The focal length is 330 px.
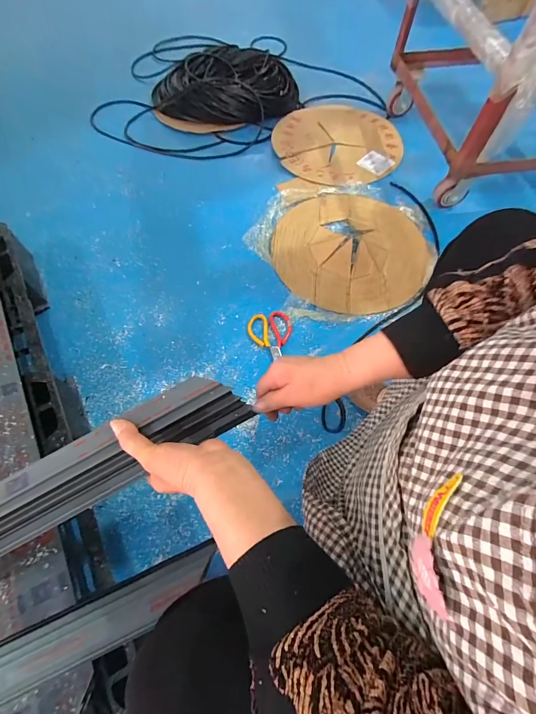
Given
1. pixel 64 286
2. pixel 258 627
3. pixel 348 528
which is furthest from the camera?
pixel 64 286

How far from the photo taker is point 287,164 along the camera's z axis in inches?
46.83

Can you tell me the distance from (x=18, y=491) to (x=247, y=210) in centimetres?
101.1

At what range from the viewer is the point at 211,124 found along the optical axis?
1268mm

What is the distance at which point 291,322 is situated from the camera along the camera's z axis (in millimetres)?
898

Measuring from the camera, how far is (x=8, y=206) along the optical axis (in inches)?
42.56

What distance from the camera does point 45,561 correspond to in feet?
1.533

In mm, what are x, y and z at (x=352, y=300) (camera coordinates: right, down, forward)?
(231, -153, 940)

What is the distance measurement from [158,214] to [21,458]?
84.8 centimetres

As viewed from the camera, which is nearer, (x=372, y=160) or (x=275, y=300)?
(x=275, y=300)

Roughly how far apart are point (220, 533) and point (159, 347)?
653 millimetres

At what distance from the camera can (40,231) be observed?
101.8 cm

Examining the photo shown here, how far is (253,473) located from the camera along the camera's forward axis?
0.996 ft

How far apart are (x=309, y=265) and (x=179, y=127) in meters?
0.840

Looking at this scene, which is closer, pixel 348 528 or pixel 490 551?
pixel 490 551

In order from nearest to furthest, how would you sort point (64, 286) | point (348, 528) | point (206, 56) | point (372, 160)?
point (348, 528) → point (64, 286) → point (372, 160) → point (206, 56)

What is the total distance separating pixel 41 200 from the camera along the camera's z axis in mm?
1114

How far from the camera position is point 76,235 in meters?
1.013

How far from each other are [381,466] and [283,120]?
1.382 m

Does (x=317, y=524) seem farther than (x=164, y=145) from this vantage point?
No

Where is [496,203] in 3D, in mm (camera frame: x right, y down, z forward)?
(787, -529, 1212)

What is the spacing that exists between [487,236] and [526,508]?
0.492 m

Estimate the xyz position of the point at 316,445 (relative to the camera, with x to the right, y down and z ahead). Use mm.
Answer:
(108, 204, 759)
